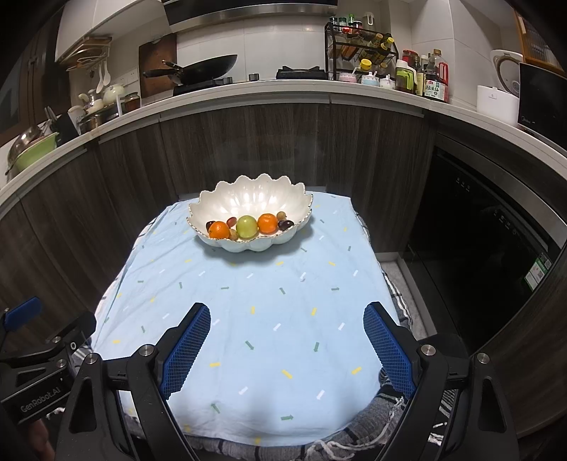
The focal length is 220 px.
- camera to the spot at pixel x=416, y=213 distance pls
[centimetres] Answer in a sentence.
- Relative to the camera, the spot at pixel x=416, y=213 sits at a depth of 80.6 centimetres.
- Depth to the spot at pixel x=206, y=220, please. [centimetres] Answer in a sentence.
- The spot at pixel x=206, y=220 sits 50.4 centimetres from the camera.
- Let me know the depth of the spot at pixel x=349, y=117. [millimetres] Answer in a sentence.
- The camera sees the spot at pixel x=349, y=117 at a depth of 616 millimetres.
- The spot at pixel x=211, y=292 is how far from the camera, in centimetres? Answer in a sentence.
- The spot at pixel x=211, y=292 has a depth from the camera of 36.9 centimetres.
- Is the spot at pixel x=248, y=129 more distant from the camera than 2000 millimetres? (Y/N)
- N
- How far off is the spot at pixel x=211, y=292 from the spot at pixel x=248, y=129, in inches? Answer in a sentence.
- The actual distance between the spot at pixel x=248, y=129 and the spot at pixel x=211, y=292 is close to 21.3 inches.
